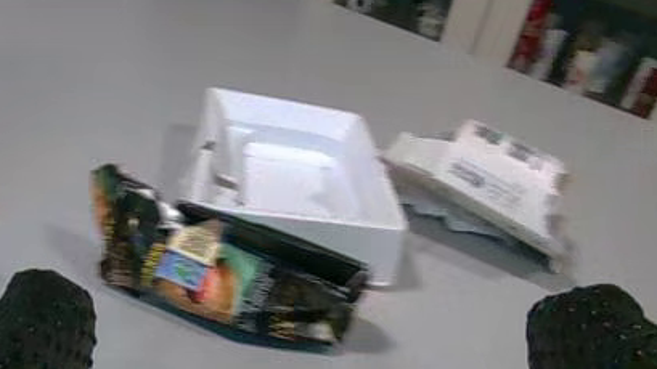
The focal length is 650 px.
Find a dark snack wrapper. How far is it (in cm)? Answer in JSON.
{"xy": [216, 267], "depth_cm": 25.9}
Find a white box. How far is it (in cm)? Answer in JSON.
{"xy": [291, 167], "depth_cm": 39.8}
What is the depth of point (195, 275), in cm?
25.5
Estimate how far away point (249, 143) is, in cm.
40.3
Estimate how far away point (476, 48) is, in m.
1.06
